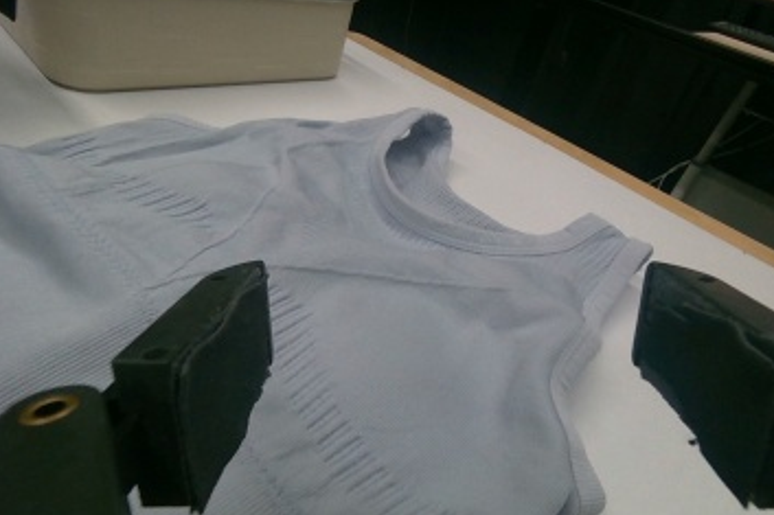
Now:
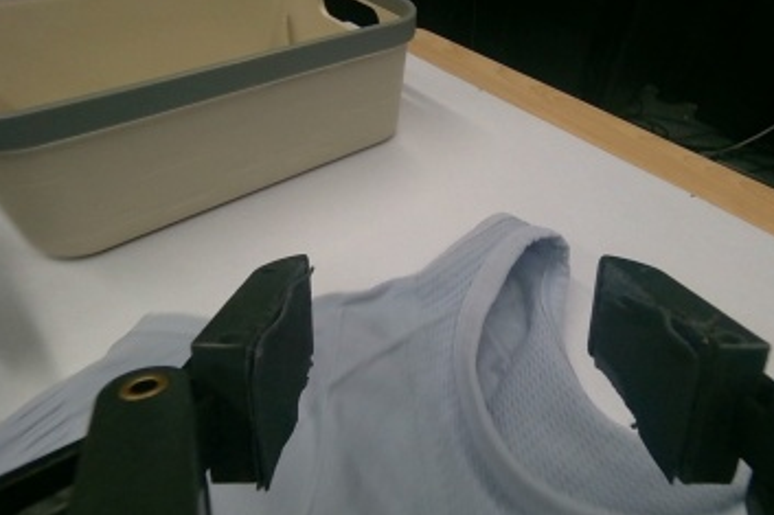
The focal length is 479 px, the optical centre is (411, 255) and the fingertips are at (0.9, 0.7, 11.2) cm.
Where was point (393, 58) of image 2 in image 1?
[341, 10]
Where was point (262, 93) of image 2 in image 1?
[248, 1]
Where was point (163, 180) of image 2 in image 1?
[167, 46]
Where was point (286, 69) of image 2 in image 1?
out of view
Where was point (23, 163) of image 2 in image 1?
out of view
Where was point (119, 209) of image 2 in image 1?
[131, 57]
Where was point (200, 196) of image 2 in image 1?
[189, 71]
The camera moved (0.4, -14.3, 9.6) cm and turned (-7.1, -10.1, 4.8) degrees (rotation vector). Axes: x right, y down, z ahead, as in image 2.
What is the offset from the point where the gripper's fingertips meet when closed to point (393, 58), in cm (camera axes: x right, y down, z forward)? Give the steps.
In image 1: (341, 10)
Lens distortion: small
Without the rotation = (341, 10) rotated by (7.1, 10.1, -4.8) degrees = (400, -62)
Parallax in y = -62 − 58 = -120 px
Pixels from centre = -62 − 255 = -317 px
Depth = (focal length × move down − pixels from centre × move ahead) ÷ parallax = (479 × (-14.3) − (-317) × 9.6) ÷ (-120) = (-6849.7 − (-3043.2)) ÷ (-120) = -3806.5 ÷ (-120) = 31.7 cm
Right of the camera = (x − centre x) × depth ÷ focal length = (393 − 411) × 31.7 ÷ 479 = -1.2 cm
Down from the camera = (y − centre y) × depth ÷ focal length = (58 − 255) × 31.7 ÷ 479 = -13.0 cm
Offset = (right, down, depth) − fingertips = (-1.2, -13.0, 31.7) − (0.9, 0.7, 11.2) = (-2.1, -13.7, 20.5) cm
Would the fingertips close on that exact spot? no
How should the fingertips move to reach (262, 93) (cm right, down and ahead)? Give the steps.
In image 1: (248, 1)
Lens distortion: small
Without the rotation = (248, 1) rotated by (7.1, 10.1, -4.8) degrees = (306, -54)
Parallax in y = -54 − 93 = -147 px
Pixels from centre = -54 − 255 = -309 px
Depth = (focal length × move down − pixels from centre × move ahead) ÷ parallax = (479 × (-14.3) − (-309) × 9.6) ÷ (-147) = (-6849.7 − (-2966.4)) ÷ (-147) = -3883.3 ÷ (-147) = 26.4 cm
Right of the camera = (x − centre x) × depth ÷ focal length = (262 − 411) × 26.4 ÷ 479 = -8.2 cm
Down from the camera = (y − centre y) × depth ÷ focal length = (93 − 255) × 26.4 ÷ 479 = -8.9 cm
Offset = (right, down, depth) − fingertips = (-8.2, -8.9, 26.4) − (0.9, 0.7, 11.2) = (-9.1, -9.6, 15.2) cm
Would the fingertips close on that exact spot? no
